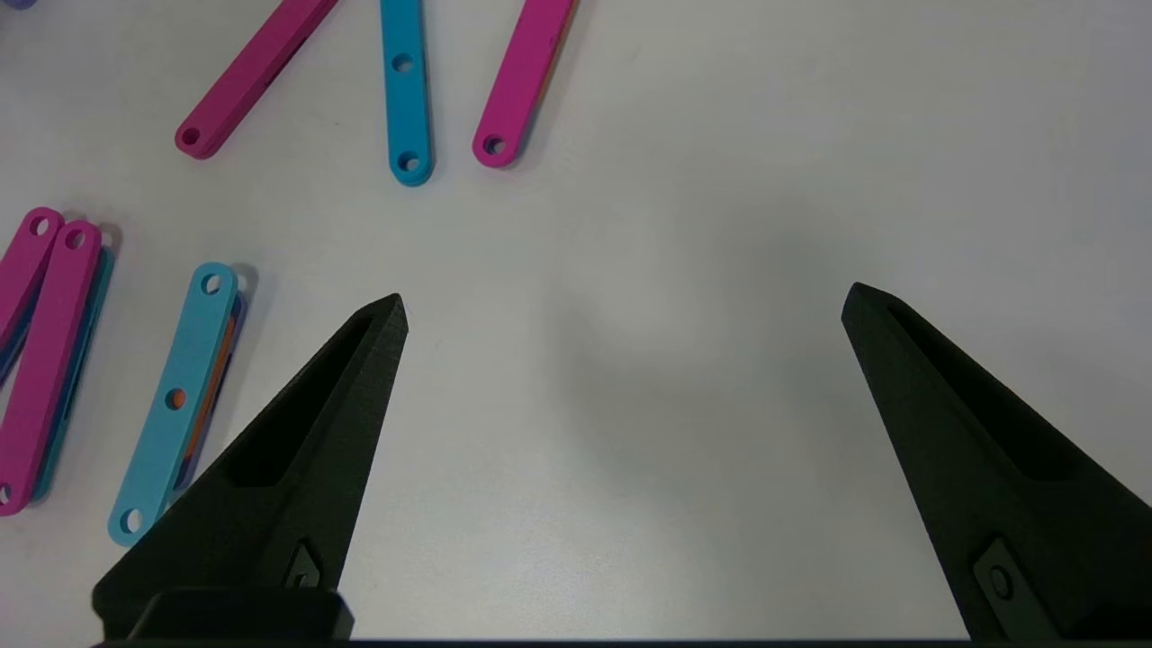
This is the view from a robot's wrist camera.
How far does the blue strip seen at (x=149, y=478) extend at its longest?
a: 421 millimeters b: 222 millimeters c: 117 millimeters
c: 117 millimeters
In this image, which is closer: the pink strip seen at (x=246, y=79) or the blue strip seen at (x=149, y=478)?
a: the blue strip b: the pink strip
a: the blue strip
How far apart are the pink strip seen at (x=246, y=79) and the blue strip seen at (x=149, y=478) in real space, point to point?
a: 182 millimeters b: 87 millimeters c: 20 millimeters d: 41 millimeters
a: 182 millimeters
